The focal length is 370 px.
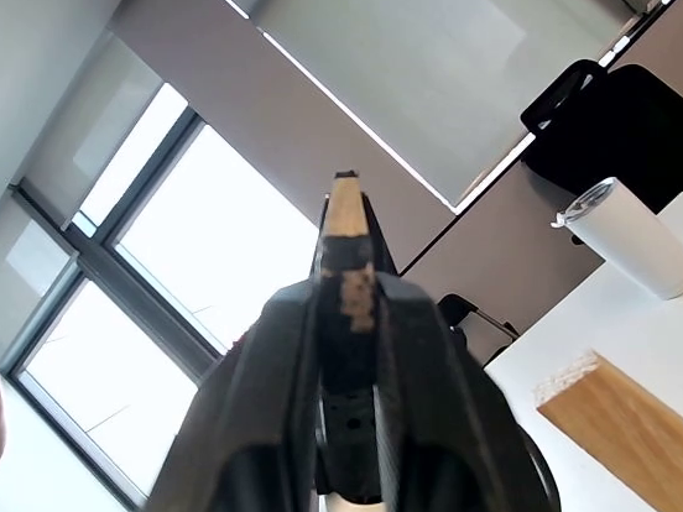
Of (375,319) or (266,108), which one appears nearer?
(375,319)

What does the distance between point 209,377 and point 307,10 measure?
201.2 cm

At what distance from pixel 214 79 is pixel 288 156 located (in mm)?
499

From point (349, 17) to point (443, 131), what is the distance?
2.136 feet

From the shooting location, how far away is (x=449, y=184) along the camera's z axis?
1686 millimetres

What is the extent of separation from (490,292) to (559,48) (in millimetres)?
1038

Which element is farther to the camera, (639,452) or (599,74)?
(599,74)

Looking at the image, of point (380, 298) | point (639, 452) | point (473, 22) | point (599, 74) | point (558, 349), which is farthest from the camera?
point (473, 22)

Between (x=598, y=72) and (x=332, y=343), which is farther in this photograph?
(x=598, y=72)

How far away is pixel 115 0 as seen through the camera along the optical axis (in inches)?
68.77

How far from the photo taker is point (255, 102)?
1755 millimetres

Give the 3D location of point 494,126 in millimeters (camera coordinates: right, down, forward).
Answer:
(653, -551, 1644)

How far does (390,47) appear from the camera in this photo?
5.539 feet

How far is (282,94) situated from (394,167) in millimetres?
608

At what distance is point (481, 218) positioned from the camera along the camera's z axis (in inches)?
60.68

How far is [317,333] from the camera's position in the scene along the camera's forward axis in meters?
0.078

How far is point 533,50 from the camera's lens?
160.0 cm

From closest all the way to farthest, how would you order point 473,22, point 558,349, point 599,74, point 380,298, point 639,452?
point 380,298, point 639,452, point 558,349, point 599,74, point 473,22

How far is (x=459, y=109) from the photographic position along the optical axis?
166.1 centimetres

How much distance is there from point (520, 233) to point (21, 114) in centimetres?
229.3

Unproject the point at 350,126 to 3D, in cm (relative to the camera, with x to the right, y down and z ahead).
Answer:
(4.1, -57.3, 169.4)

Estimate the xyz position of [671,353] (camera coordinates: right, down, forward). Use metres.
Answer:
(0.387, 0.115, 0.439)

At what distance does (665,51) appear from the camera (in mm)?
1413
